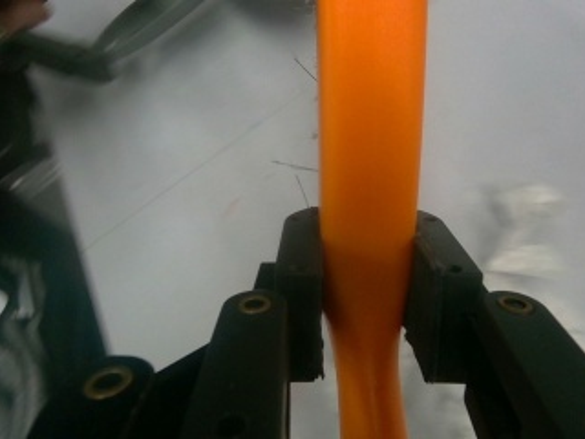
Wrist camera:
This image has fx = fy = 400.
### Depth of the spot at (136, 105) from the viewer?
A: 312 millimeters
B: 212 millimeters
C: 460 millimeters
A

### how far away is the spot at (39, 119) from the spot at (498, 278)
A: 564 millimeters
B: 861 millimeters
C: 369 millimeters
C

### Find the depth of the spot at (499, 19).
A: 215 millimeters
B: 121 millimeters
C: 38 millimeters
D: 68 millimeters
A

### Distance, the spot at (381, 341) to the spot at (499, 19)?
A: 571 millimeters
B: 212 millimeters
C: 348 millimeters
D: 939 millimeters
B

### Range to the spot at (108, 267)?
A: 285 millimeters
B: 196 millimeters
C: 135 millimeters
A

### Estimate how far from the lens the spot at (401, 224) is.
A: 24 millimeters
B: 85 millimeters
C: 56 millimeters
D: 37 millimeters
B

### In three-dimensional space, how far apart are the spot at (401, 224) and the spot at (136, 105)?
A: 177 millimeters
B: 282 millimeters
B

